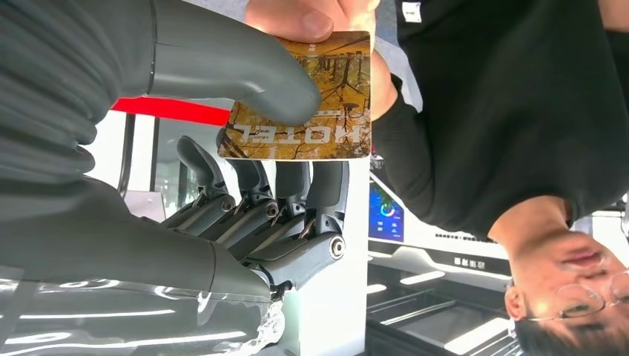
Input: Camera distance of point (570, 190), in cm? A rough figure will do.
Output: 46 cm
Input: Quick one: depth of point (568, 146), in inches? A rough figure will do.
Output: 18 in
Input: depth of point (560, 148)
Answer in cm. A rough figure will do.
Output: 46 cm
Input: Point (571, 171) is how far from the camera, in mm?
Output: 461 mm
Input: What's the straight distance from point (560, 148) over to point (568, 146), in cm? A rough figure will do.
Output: 1 cm
